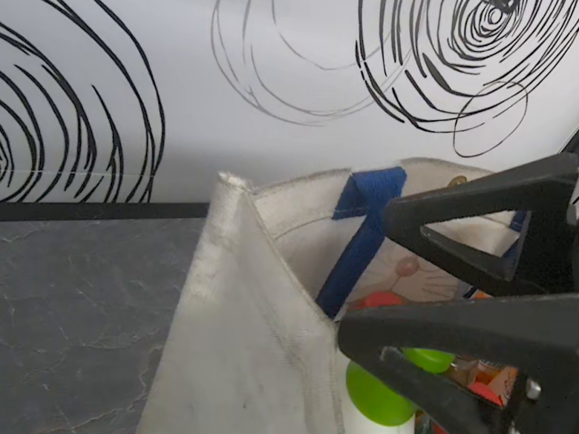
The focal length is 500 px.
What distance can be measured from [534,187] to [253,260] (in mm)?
109

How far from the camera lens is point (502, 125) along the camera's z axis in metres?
0.676

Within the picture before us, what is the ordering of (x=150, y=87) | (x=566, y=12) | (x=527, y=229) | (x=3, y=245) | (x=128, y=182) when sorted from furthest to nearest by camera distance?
(x=566, y=12)
(x=128, y=182)
(x=150, y=87)
(x=3, y=245)
(x=527, y=229)

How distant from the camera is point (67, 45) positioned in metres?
0.447

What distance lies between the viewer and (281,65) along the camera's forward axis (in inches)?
20.21

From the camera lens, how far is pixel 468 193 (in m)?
0.187

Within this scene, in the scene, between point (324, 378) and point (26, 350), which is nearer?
point (324, 378)

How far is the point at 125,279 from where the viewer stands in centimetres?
45.7

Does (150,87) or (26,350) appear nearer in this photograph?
(26,350)

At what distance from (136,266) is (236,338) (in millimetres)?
271

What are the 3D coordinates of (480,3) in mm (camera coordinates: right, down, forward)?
(204, -211, 532)

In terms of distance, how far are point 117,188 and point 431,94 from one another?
34.6 centimetres

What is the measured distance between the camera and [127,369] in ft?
1.320

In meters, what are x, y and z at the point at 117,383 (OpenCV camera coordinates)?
(-0.119, 0.116, 0.393)

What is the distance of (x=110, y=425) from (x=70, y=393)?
3.4 cm

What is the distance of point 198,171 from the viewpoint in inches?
21.98

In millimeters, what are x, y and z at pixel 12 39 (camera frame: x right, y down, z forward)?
(-180, -109, 435)

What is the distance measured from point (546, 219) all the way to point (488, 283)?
1.45 inches

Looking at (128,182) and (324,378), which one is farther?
(128,182)

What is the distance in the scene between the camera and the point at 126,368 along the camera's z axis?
40.3 centimetres

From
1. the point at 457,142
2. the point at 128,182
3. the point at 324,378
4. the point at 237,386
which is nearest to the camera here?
the point at 324,378

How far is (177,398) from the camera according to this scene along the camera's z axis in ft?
0.910

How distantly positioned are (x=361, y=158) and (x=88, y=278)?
323 millimetres
